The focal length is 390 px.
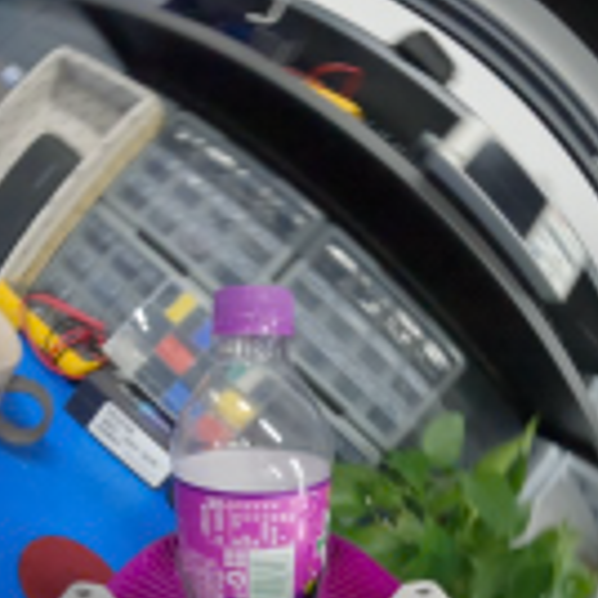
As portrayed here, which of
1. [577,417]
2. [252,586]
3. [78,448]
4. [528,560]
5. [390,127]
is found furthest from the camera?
[390,127]

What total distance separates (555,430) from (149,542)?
0.684 metres

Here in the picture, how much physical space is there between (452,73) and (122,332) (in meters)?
0.635

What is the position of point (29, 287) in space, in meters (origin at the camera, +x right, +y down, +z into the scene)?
(-0.394, -0.035, 0.481)

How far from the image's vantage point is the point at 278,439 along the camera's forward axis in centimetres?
10.2

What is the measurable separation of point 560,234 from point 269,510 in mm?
443

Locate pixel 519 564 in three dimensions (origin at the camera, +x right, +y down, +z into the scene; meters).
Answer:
(0.178, 0.183, 0.205)

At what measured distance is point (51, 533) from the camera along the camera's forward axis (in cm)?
20.1

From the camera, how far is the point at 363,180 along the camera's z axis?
0.492 meters

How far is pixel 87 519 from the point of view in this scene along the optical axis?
0.809 feet

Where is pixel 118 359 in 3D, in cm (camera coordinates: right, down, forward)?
(-21.7, 6.7, 43.3)

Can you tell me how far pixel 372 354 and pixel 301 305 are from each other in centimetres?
11.8

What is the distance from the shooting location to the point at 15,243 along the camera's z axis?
41.4cm

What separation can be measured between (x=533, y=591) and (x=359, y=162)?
0.465 m

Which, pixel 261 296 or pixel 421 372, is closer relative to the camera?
pixel 261 296

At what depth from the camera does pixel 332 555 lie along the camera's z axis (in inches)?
4.47

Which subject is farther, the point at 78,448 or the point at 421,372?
the point at 421,372

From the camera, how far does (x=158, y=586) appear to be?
85mm

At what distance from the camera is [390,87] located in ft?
1.878

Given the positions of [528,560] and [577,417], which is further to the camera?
[577,417]

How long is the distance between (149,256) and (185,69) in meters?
0.326

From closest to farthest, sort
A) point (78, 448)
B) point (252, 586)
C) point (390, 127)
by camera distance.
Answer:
point (252, 586) < point (78, 448) < point (390, 127)

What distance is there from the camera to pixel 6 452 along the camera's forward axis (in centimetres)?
23.1
